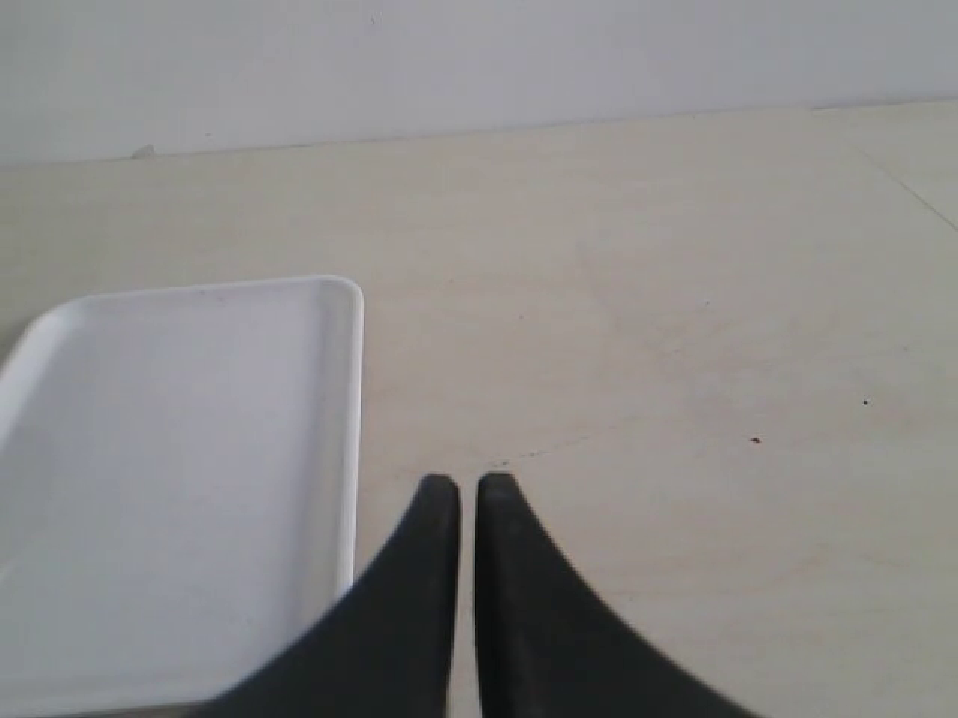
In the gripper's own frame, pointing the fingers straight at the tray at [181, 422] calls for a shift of 14.5 centimetres left and 10.3 centimetres down.
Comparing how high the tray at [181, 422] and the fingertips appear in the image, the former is higher.
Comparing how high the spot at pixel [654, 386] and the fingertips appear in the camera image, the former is higher.
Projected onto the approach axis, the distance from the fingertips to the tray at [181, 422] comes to 23.3 centimetres.
